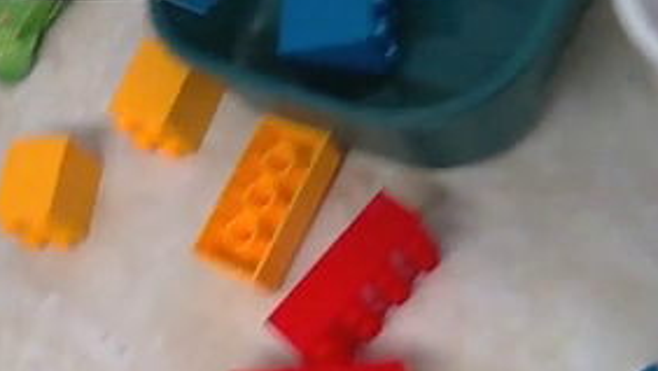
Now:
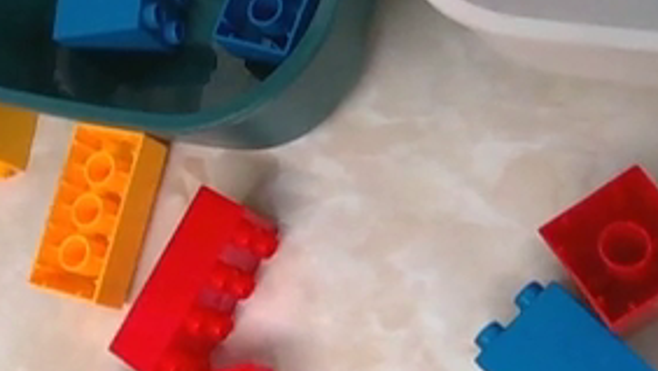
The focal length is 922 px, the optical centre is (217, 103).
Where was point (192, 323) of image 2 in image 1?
[350, 315]
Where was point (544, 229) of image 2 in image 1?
out of view
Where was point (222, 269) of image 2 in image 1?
[386, 271]
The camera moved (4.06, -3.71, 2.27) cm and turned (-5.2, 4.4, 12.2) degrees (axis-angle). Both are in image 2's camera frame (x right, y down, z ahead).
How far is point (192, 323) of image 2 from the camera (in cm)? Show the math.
Match in image 1: (350, 315)
Lens distortion: small
With the camera's turn undone = (350, 315) rotated by (5.2, -4.4, -12.2) degrees = (309, 203)
Parallax in y = 203 - 323 = -120 px
Pixels from centre = 203 - 103 = 100 px
Depth = (focal length * move down - pixels from centre * move ahead) / parallax = (922 * (-3.71) - 100 * 2.27) / (-120) = (-3420.62 - 227) / (-120) = -3647.62 / (-120) = 30.4 cm
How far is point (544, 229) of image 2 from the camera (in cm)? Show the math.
Match in image 1: out of view, so can't triangulate
Estimated depth ≈ 24.7 cm
